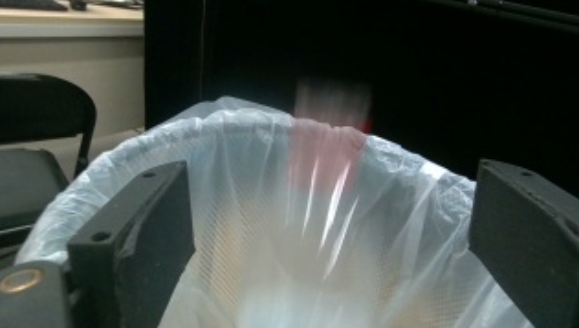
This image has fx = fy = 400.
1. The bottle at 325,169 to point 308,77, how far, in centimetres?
118 centimetres
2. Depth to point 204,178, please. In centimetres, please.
27 centimetres
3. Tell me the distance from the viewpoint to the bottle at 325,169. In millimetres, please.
296 millimetres
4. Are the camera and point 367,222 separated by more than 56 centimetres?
no
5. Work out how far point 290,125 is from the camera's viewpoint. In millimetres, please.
290 millimetres
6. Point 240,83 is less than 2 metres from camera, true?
yes
